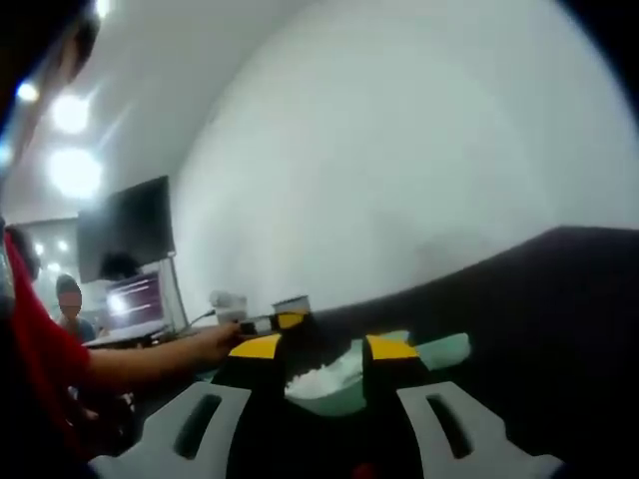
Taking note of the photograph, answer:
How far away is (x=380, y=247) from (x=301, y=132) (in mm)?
559

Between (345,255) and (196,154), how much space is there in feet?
5.240

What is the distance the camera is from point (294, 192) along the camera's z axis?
83.5 centimetres

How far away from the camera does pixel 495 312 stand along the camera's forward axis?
0.180m

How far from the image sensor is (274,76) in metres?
0.857

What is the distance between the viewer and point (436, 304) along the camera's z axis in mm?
329

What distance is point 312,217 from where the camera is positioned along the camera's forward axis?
791 millimetres

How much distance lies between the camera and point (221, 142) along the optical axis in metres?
1.186

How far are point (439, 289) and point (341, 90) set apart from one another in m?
0.743

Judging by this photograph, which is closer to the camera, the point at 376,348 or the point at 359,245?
the point at 376,348

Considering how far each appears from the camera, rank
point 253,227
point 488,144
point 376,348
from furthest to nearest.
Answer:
1. point 253,227
2. point 488,144
3. point 376,348

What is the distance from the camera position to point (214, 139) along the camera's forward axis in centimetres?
124.9

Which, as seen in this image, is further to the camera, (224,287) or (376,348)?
(224,287)

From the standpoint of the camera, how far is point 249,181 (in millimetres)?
1014

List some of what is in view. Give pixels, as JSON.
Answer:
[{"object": "dustpan", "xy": [439, 349]}, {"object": "red sleeve", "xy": [40, 369]}, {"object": "dark screen", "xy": [125, 239]}, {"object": "white trash", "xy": [319, 379]}]

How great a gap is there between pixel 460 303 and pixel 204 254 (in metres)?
1.648

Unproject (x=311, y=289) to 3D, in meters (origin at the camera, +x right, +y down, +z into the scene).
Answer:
(-0.045, 0.197, 0.828)

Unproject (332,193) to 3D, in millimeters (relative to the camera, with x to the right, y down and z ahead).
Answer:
(37, -166, 725)
